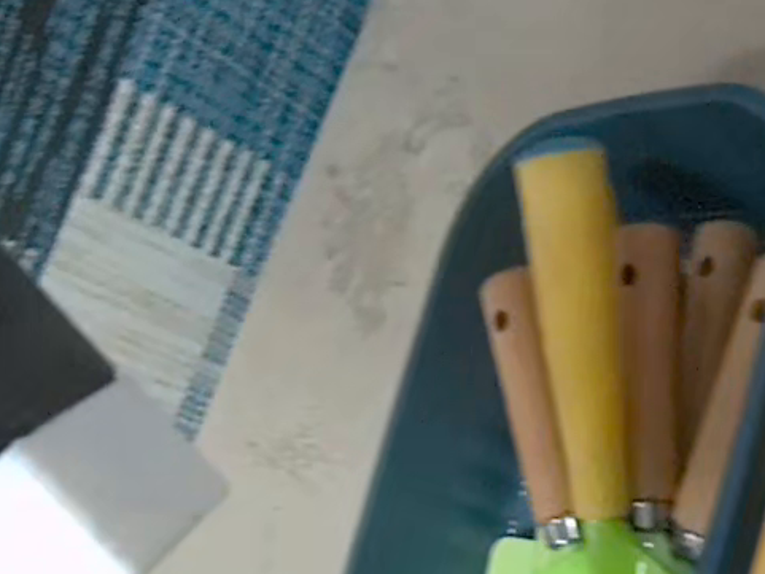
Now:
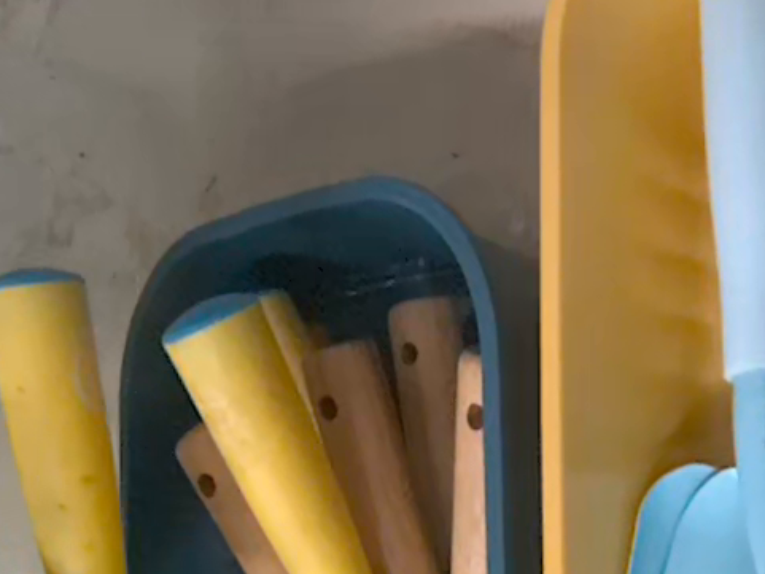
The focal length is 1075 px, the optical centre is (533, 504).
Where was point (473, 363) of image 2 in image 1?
out of view
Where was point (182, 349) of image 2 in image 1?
[529, 169]
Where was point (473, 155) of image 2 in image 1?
out of view
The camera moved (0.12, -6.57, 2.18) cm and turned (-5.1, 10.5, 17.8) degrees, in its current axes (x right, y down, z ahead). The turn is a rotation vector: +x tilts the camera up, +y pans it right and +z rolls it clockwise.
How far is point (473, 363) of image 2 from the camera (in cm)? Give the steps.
Match in image 1: out of view, so can't triangulate
Depth by eye ≈ 28.7 cm
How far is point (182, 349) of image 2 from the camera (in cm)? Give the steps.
Match in image 1: (529, 169)
Lens distortion: small, but non-square pixels can throw off triangulation
Depth by eye ≈ 26.7 cm
